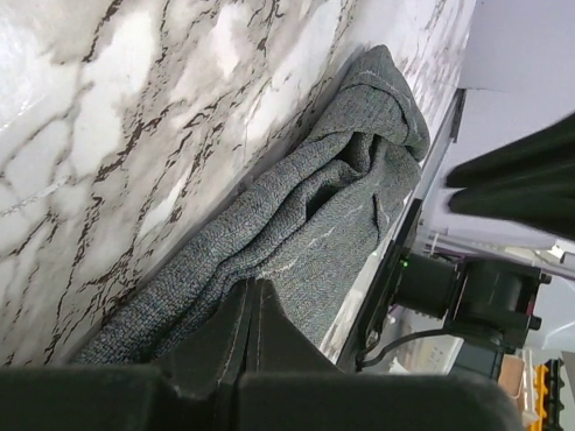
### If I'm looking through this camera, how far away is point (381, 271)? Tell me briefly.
It's 47.2 cm away.

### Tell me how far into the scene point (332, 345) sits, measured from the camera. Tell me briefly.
35.2 cm, roughly.

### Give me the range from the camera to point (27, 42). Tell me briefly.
Somewhere near 6.7 cm.

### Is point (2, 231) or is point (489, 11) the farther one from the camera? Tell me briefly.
Point (489, 11), I'd say.

